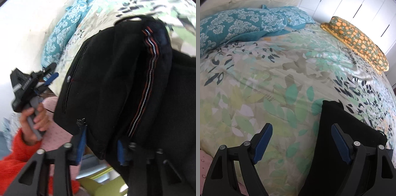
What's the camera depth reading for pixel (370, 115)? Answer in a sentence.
Pixel (370, 115) sits about 31.9 cm away.

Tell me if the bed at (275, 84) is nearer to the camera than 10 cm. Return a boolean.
false

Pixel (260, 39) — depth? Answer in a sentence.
It's roughly 35.3 cm from the lens.

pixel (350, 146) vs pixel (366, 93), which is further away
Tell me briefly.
Looks like pixel (366, 93).

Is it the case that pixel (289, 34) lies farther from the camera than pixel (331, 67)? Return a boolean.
true

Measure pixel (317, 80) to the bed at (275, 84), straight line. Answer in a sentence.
The distance is about 14.6 cm.

